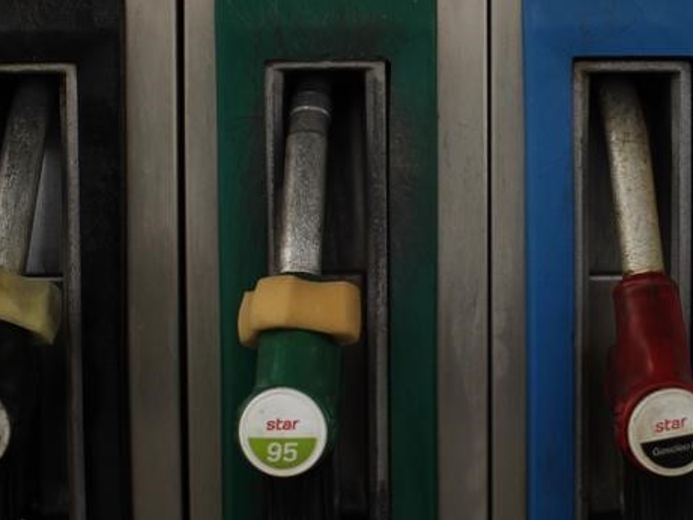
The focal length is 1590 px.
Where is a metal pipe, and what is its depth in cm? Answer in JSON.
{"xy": [630, 176], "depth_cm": 99.5}
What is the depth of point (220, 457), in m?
1.030
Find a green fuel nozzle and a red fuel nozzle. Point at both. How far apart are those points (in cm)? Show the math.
Green fuel nozzle: at (298, 408), depth ≈ 90.6 cm
Red fuel nozzle: at (656, 380), depth ≈ 92.7 cm
Gap across the image ≈ 20.7 cm
Depth gap = 92.7 − 90.6 = 2.1 cm
Straight-line distance = √(gap across the image² + depth gap²) = √(20.7² + 2.1²) = 20.8 cm
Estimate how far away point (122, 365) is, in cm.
101.8
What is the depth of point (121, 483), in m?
1.020
